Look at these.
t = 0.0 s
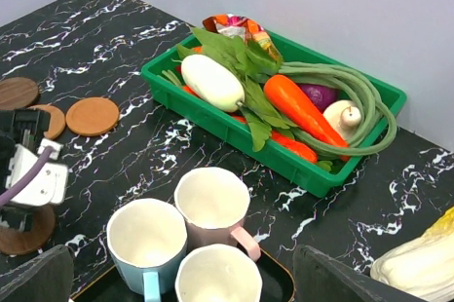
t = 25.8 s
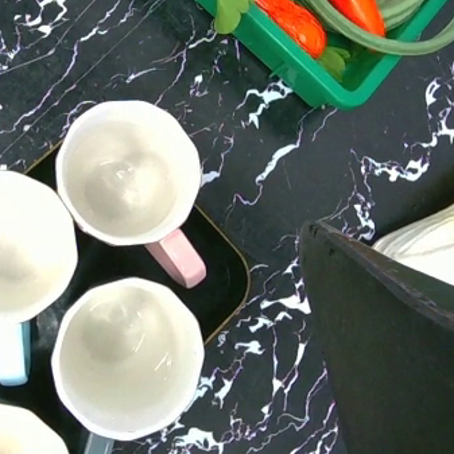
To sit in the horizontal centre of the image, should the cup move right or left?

right

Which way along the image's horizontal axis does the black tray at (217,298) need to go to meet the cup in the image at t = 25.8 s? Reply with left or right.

left

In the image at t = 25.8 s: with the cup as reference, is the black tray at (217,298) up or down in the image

down

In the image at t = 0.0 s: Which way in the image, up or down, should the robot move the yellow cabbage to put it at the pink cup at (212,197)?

up

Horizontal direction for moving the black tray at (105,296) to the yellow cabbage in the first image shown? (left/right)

right

